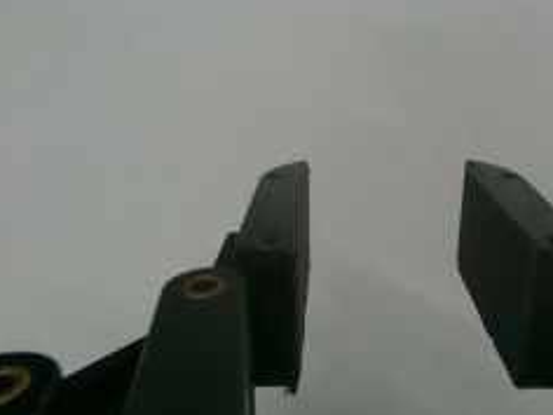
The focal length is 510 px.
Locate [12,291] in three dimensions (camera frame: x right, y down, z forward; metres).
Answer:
(-0.101, 0.032, 0.213)

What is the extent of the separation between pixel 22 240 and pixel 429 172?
164mm

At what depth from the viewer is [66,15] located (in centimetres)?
25.9

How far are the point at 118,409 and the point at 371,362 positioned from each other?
0.11m

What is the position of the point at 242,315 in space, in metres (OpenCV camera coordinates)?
(-0.004, 0.014, 0.067)

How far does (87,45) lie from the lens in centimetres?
24.7

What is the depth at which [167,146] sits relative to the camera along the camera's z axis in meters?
0.21

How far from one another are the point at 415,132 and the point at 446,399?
9.1 centimetres

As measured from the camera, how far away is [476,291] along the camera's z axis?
0.301 feet

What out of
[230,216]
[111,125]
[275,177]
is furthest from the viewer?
[111,125]

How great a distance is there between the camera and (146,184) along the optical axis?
21.1 centimetres

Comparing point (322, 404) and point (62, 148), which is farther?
point (62, 148)

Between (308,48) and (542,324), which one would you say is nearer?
(542,324)

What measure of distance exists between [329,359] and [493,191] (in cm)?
9.7

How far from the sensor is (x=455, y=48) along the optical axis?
18.9 centimetres

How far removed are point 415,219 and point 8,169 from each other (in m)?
0.18

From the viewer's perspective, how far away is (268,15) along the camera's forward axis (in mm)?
222

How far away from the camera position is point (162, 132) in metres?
0.22

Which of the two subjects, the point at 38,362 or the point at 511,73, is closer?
the point at 38,362

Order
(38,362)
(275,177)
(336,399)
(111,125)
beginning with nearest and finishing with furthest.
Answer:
(38,362) < (275,177) < (336,399) < (111,125)

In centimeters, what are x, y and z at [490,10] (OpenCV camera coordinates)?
(8.5, -7.8, 18.9)

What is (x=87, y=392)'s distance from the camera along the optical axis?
0.07 m

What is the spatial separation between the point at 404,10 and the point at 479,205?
0.14m
